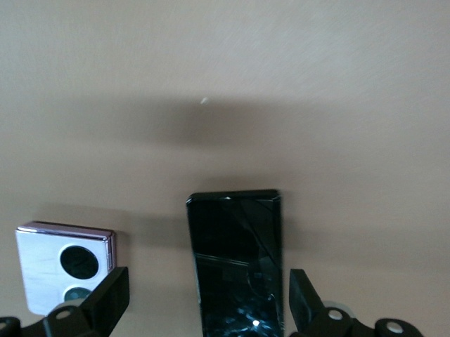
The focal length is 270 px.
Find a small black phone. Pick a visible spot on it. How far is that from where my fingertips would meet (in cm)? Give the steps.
Where the fingertips would meet: at (210, 274), depth ~ 16.4 cm
Small black phone: at (235, 226), depth ~ 20.1 cm
Forward = object depth - fingertip depth = 20.1 - 16.4 = 3.7 cm
Right of the fingertips ~ 1.6 cm
Down from the fingertips ~ -2.2 cm
Distance = sqrt(forward**2 + right**2 + down**2) = sqrt(3.7**2 + 1.6**2 + (-2.2)**2) = 4.6 cm
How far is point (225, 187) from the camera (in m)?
0.207
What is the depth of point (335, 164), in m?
0.195
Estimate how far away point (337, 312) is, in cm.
10.3
